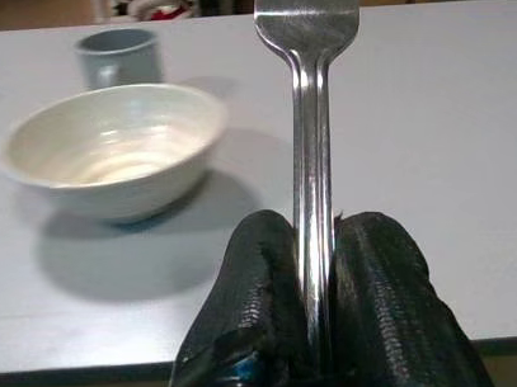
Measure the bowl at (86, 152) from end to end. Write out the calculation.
Physical span ≈ 14.0 cm
Endpoints: (1, 152), (211, 152)
Span in the image = 211 - 1 = 210 px
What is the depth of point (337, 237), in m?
0.09
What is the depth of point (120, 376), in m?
0.26
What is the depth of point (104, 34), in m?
0.49
